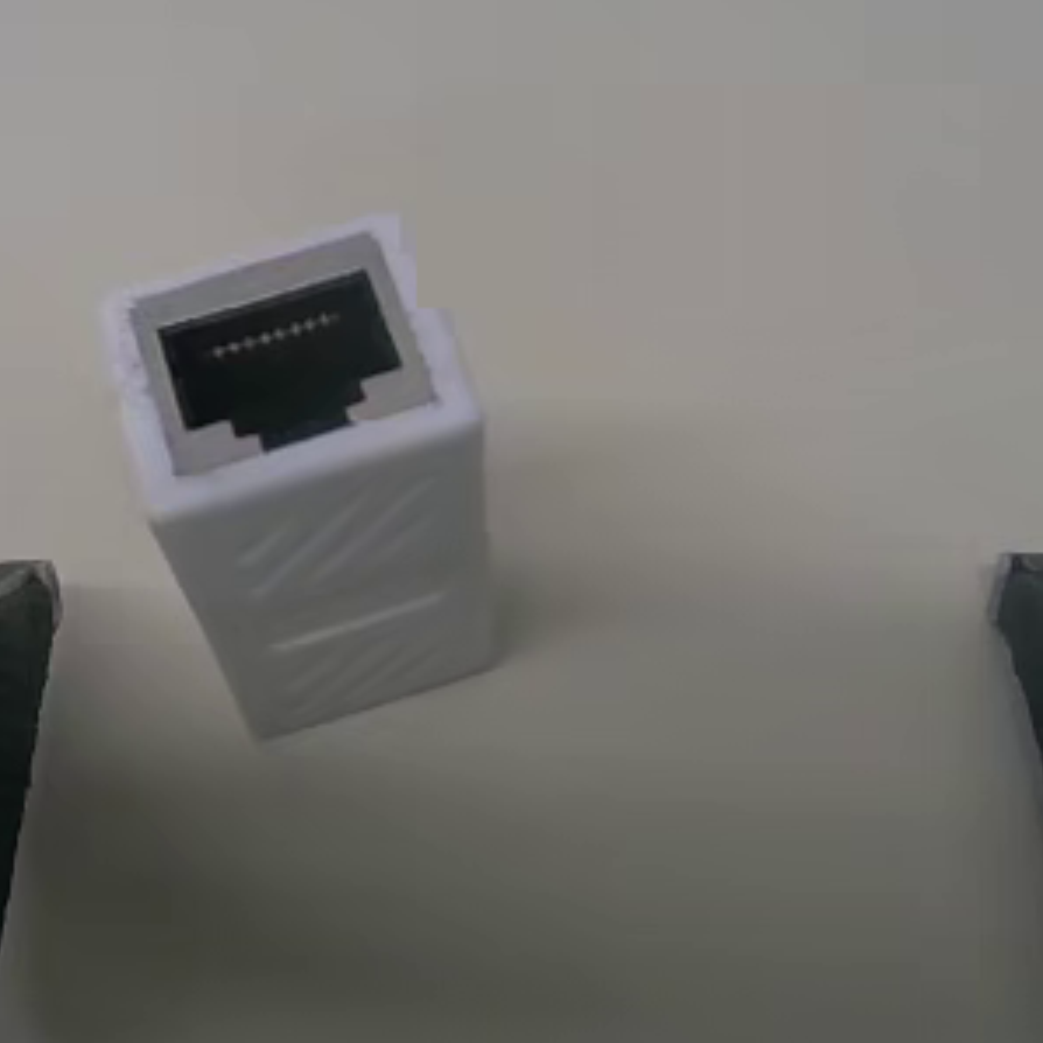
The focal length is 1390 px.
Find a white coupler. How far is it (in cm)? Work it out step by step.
Pixel: (306, 481)
Opposite edges: (152, 531), (479, 429)
Apparent span = sqrt((479 - 152)^2 + (531 - 429)^2) = 343 px
Actual span: about 2.0 cm
Distance = focal length * actual span / apparent span = 1390 * 2.0 / 343 = 8.1 cm
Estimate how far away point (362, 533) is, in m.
0.09
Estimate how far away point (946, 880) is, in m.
0.10
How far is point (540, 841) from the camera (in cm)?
9.7
